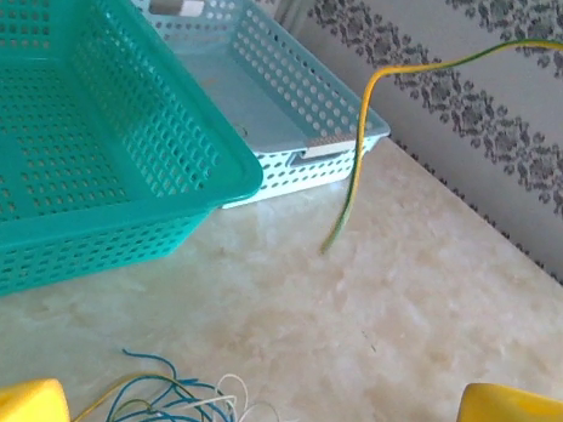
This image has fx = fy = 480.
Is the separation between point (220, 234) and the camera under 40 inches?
yes
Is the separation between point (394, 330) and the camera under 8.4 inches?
no
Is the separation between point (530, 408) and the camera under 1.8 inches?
no
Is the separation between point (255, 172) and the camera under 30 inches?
yes
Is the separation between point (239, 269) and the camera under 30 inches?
yes
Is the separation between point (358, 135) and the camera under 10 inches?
no
